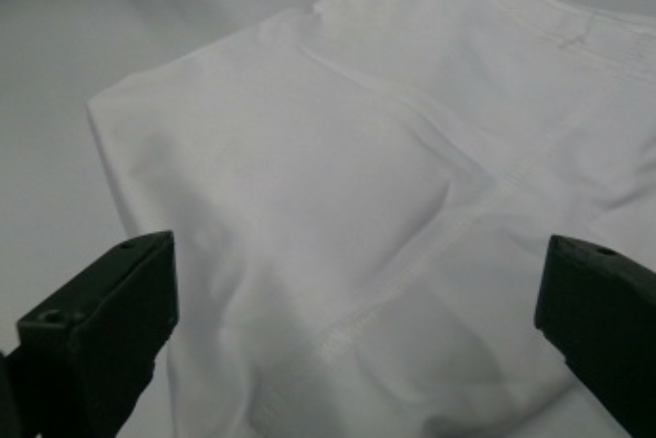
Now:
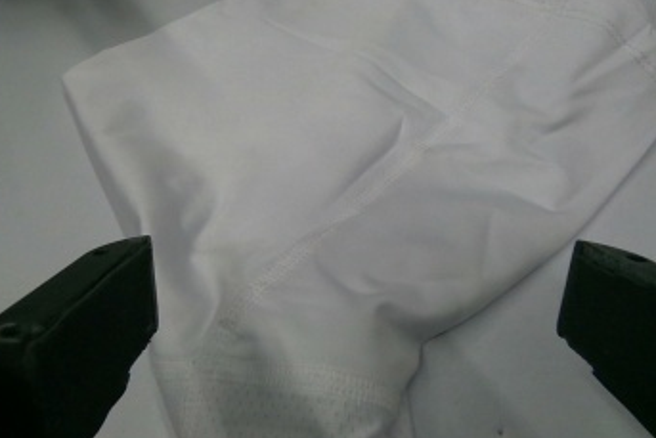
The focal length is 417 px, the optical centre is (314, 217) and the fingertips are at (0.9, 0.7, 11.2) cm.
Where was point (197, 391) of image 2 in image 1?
out of view
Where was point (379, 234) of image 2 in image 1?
[424, 320]
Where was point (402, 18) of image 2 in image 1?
[450, 60]
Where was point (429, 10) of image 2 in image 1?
[479, 53]
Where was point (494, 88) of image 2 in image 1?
[551, 154]
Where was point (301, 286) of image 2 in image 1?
[341, 386]
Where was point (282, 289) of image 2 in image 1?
[319, 388]
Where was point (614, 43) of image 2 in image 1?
out of view
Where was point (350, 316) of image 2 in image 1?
[396, 430]
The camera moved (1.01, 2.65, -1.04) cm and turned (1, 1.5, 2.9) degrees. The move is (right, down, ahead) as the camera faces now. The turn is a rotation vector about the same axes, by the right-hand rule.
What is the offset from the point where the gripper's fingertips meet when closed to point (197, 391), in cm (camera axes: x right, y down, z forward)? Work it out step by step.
Match in image 1: out of view, so can't triangulate
Estimated depth ≈ 11.9 cm
Right of the camera = (x - centre x) × depth / focal length = (197 - 314) × 11.9 / 417 = -3.3 cm
Down from the camera = (y - centre y) × depth / focal length = (391 - 217) × 11.9 / 417 = 5.0 cm
Offset = (right, down, depth) - fingertips = (-3.3, 5.0, 11.9) - (0.9, 0.7, 11.2) = (-4.2, 4.3, 0.7) cm
Is that point where the fingertips would close? no
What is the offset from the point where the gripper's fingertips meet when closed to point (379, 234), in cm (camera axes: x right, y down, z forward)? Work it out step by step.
Match in image 1: (424, 320)
Lens distortion: small
Corrected for the turn = (424, 320) rotated by (-1, -1.5, -2.9) degrees = (418, 322)
Parallax in y = 322 - 234 = 88 px
Pixels from centre = 322 - 217 = 105 px
Depth = (focal length × move down - pixels from centre × move ahead) / parallax = (417 × 2.65 - 105 × (-1.04)) / 88 = (1105.05 - (-109.2)) / 88 = 1214.25 / 88 = 13.8 cm
Right of the camera = (x - centre x) × depth / focal length = (379 - 314) × 13.8 / 417 = 2.2 cm
Down from the camera = (y - centre y) × depth / focal length = (234 - 217) × 13.8 / 417 = 0.6 cm
Offset = (right, down, depth) - fingertips = (2.2, 0.6, 13.8) - (0.9, 0.7, 11.2) = (1.3, -0.1, 2.6) cm
Is that point where the fingertips would close? no
